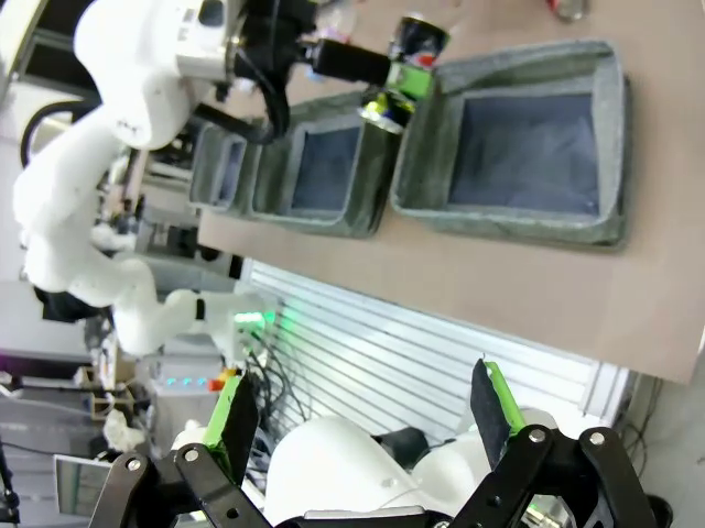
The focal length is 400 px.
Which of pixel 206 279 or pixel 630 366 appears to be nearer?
pixel 630 366

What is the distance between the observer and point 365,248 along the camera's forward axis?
0.651 m

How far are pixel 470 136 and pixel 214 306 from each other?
75.7 centimetres

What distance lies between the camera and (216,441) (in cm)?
10.5

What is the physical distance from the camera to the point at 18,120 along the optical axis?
4.328 metres

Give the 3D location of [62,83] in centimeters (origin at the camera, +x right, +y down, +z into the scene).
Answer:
(-458.2, -300.1, 470.0)

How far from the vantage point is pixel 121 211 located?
2.130 metres

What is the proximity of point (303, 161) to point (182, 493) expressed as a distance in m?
0.758

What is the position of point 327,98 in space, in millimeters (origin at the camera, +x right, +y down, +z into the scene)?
(-40, -296, 645)

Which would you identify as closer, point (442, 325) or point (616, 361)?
point (616, 361)

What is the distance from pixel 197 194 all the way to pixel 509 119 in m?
0.845

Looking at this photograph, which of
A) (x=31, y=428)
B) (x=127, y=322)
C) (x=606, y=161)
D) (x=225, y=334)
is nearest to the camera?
(x=606, y=161)

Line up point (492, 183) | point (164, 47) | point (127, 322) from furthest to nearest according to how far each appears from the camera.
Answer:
point (127, 322) → point (492, 183) → point (164, 47)

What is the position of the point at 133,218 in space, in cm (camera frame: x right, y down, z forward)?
(-135.2, -33.5, 225.2)

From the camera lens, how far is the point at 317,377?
2.951 feet

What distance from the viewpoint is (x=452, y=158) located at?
21.24 inches

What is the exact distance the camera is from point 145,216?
86.47 inches

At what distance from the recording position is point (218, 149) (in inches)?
41.48

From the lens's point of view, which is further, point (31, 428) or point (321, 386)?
point (31, 428)

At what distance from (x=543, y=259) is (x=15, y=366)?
6.221 metres

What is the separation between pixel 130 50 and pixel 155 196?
10.927 ft

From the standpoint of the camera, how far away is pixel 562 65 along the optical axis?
38.8 cm

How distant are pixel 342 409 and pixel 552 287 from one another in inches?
21.88
